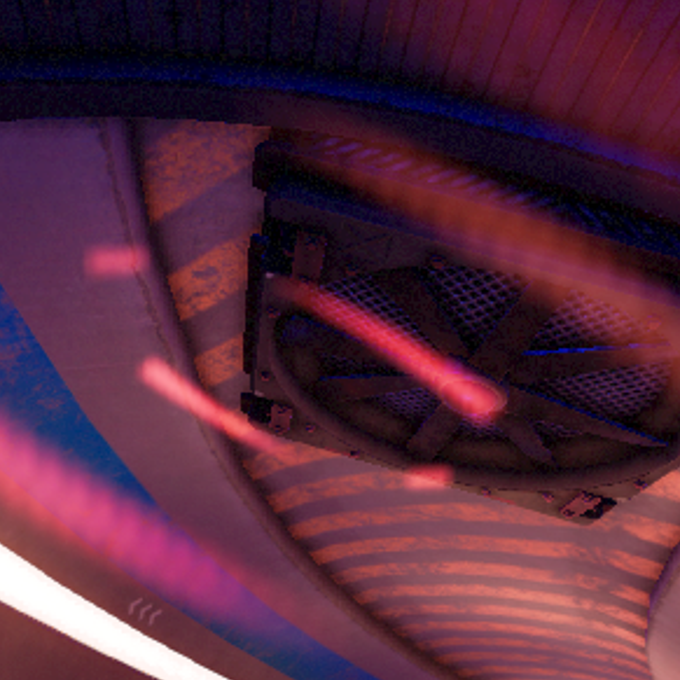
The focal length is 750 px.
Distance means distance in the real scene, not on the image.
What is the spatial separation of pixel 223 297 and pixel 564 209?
4792mm

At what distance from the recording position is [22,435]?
11.0m

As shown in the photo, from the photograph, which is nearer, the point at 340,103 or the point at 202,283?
the point at 340,103

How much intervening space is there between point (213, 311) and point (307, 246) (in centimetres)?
357

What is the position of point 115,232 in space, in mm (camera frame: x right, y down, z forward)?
(-2499, -1158, 8181)

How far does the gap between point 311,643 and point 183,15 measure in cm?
2055

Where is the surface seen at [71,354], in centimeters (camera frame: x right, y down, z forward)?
(-369, 22, 996)

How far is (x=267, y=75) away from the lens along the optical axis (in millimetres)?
6268

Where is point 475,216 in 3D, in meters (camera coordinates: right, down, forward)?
(1.21, -1.10, 7.01)

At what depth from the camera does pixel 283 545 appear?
17478 millimetres

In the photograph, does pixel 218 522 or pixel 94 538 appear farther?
pixel 218 522

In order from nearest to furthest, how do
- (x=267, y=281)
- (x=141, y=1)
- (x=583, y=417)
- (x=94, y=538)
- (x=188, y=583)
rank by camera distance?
(x=141, y=1) → (x=267, y=281) → (x=583, y=417) → (x=94, y=538) → (x=188, y=583)

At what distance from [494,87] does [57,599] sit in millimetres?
13272

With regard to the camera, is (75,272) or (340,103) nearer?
(340,103)

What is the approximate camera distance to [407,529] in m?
16.9

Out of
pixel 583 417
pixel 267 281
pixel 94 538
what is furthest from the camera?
pixel 94 538

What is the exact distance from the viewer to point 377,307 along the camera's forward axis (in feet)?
29.9

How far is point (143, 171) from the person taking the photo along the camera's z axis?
8.13m

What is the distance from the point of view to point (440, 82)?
251 inches

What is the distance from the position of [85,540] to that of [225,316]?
20.7 ft

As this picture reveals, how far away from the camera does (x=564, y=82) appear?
617 centimetres

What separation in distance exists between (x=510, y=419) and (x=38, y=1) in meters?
7.34

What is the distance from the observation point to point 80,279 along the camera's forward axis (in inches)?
344
